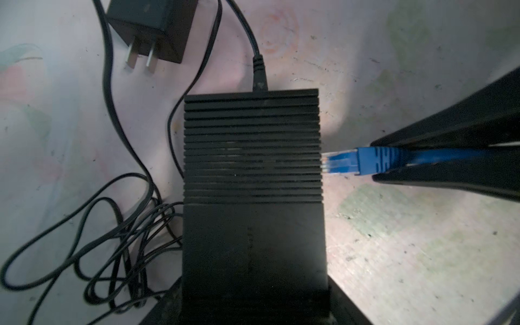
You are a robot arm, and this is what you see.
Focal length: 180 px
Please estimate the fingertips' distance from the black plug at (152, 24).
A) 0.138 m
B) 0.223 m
A
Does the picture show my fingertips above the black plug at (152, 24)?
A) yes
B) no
B
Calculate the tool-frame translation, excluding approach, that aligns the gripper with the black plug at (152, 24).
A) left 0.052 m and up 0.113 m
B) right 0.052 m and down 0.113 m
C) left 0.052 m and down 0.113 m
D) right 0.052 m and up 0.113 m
A
